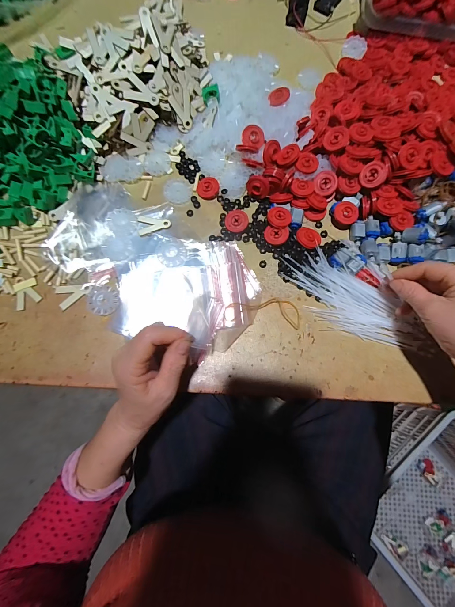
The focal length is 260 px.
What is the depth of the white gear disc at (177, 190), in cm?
38.3
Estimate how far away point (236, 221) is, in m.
0.357
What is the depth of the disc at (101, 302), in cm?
33.6
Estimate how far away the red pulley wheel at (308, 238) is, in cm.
35.0
